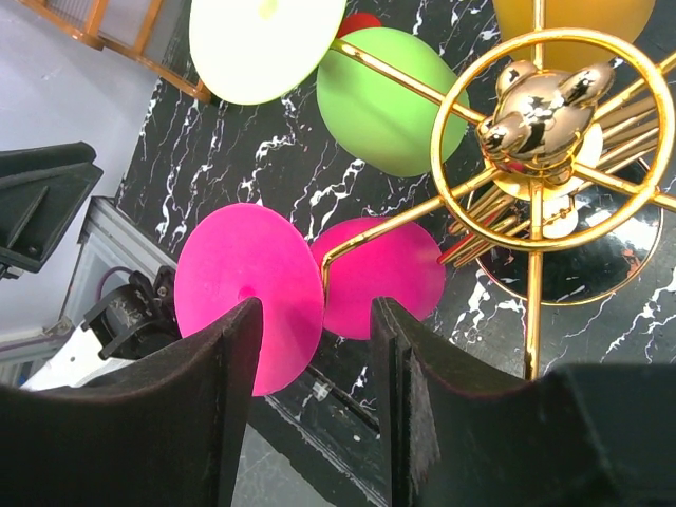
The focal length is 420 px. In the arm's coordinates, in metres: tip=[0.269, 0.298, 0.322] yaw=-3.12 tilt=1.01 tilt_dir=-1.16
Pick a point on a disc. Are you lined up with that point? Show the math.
Disc: at (243, 254)
Where the gripper would land if lowered vertically: (316, 304)
Gap right in the image ≈ -0.034 m
Gap up in the image ≈ 0.018 m
Image right, in the arm's axes = (cos(yaw), sin(yaw)) = (cos(-3.12), sin(-3.12)) = (-1.000, -0.022)
Image up, in the arm's axes = (-sin(yaw), cos(yaw)) = (0.022, -1.000)
Move = gap right × image right + gap up × image up = -0.034 × (-1.000, -0.022) + 0.018 × (0.022, -1.000) = (0.034, -0.017) m
New position = tip + move = (0.269, 0.298) + (0.034, -0.017) = (0.303, 0.281) m
Distance to move = √(0.034² + (-0.017)²) = 0.038 m
Lined up (within 0.02 m)? 0.038 ≥ 0.02, so no
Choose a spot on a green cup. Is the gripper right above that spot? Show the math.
Green cup: at (376, 118)
Where the gripper would land if lowered vertically: (316, 304)
Gap right in the image ≈ -0.010 m, after correcting for the viewing angle (in raw pixels, the point is right of the landing spot)
Gap up in the image ≈ 0.091 m
Image right, in the arm's axes = (cos(yaw), sin(yaw)) = (cos(-3.12), sin(-3.12)) = (-1.000, -0.022)
Image up, in the arm's axes = (-sin(yaw), cos(yaw)) = (0.022, -1.000)
Move = gap right × image right + gap up × image up = -0.010 × (-1.000, -0.022) + 0.091 × (0.022, -1.000) = (0.012, -0.091) m
New position = tip + move = (0.269, 0.298) + (0.012, -0.091) = (0.281, 0.207) m
Distance to move = √(0.012² + (-0.091)²) = 0.092 m
Lined up (within 0.02 m)? 0.092 ≥ 0.02, so no
